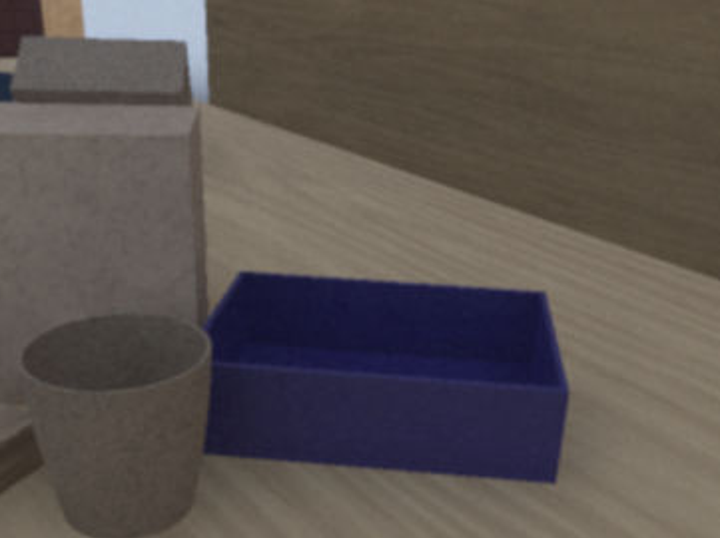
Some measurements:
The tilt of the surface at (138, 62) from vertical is 59 deg.
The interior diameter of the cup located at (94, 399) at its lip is 5.8cm.
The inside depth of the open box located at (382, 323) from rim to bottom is 3.6cm.
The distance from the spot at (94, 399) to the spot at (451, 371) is 19.0cm.
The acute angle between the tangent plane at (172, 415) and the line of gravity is 5 deg.
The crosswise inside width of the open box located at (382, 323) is 9.4cm.
